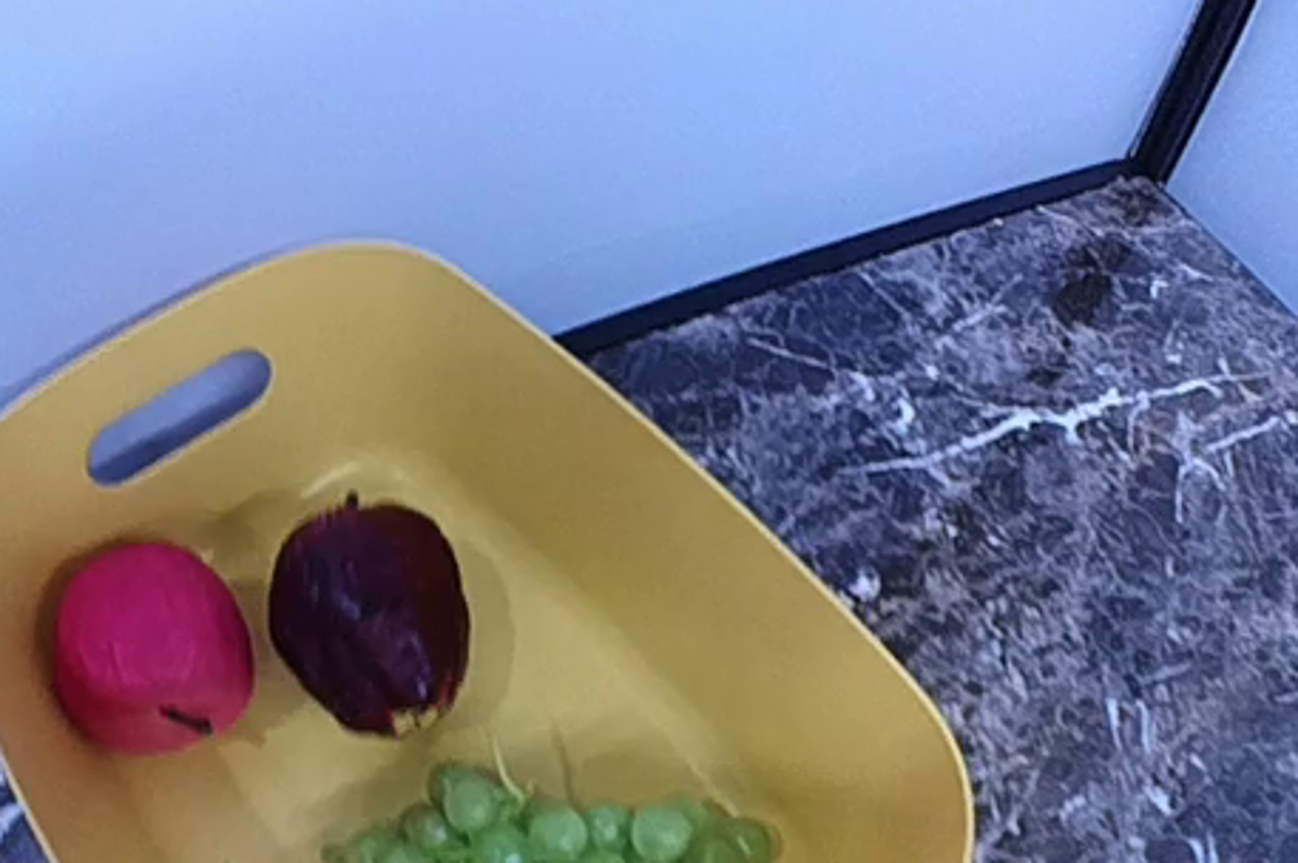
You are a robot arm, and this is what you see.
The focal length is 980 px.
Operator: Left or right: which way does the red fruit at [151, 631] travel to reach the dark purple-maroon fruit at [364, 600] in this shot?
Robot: right
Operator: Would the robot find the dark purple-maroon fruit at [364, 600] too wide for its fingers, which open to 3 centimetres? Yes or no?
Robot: yes
